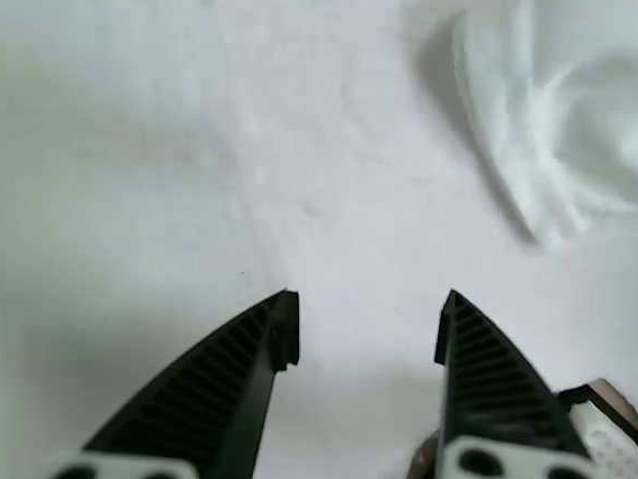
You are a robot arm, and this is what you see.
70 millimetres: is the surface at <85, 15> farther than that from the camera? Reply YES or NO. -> YES.
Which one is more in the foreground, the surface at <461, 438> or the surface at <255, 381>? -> surface at <461, 438>
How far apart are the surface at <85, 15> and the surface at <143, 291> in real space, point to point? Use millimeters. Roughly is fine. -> 106
